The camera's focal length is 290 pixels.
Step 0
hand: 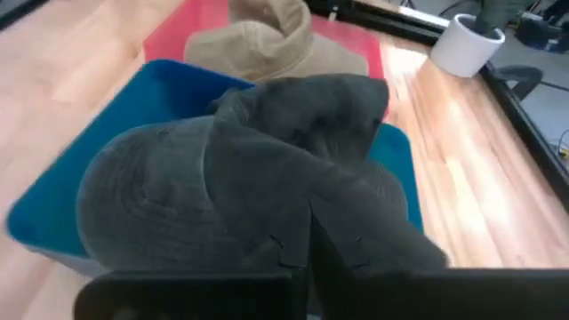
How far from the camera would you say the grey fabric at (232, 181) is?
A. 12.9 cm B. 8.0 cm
A
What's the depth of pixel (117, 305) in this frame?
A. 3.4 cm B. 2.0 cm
A
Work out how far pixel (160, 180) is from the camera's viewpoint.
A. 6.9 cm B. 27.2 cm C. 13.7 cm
C
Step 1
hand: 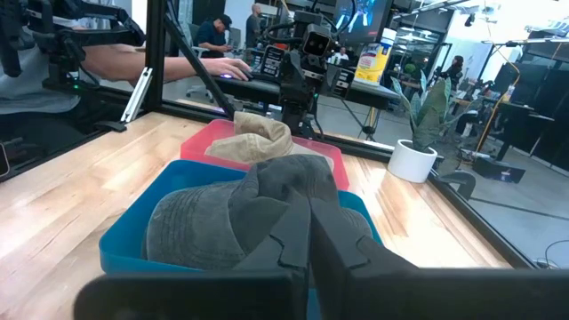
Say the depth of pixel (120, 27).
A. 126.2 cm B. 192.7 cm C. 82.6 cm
C
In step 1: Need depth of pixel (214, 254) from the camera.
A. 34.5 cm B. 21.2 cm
B
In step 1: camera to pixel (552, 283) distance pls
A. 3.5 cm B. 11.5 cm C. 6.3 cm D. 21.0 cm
A
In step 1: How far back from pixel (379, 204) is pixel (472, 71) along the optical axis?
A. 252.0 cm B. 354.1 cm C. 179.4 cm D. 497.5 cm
B
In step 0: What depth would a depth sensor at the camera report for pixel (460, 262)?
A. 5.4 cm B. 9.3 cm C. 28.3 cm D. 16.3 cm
C
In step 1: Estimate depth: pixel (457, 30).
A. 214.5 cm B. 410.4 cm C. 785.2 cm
B
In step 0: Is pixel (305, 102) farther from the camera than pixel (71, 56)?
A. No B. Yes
A
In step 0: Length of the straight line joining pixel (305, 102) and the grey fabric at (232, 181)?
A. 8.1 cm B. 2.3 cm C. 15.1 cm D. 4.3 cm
A
